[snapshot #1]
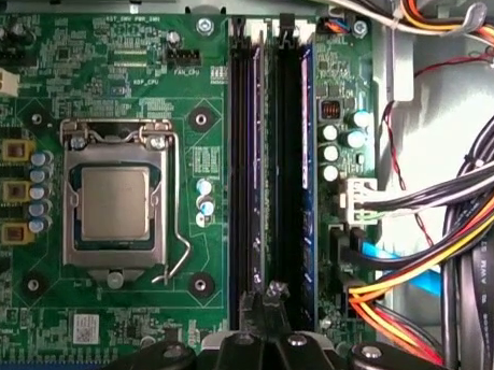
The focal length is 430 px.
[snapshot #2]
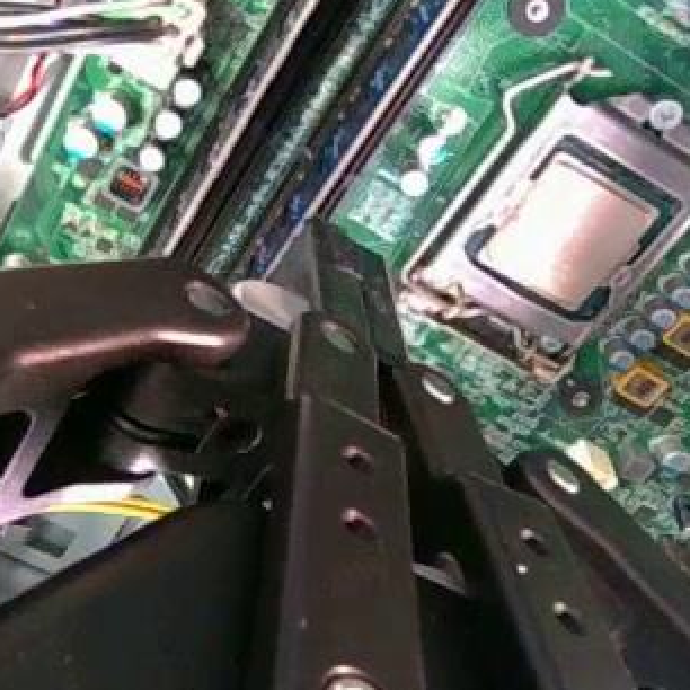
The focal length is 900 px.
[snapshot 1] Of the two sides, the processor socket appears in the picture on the left.
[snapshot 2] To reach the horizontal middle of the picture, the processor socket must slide left.
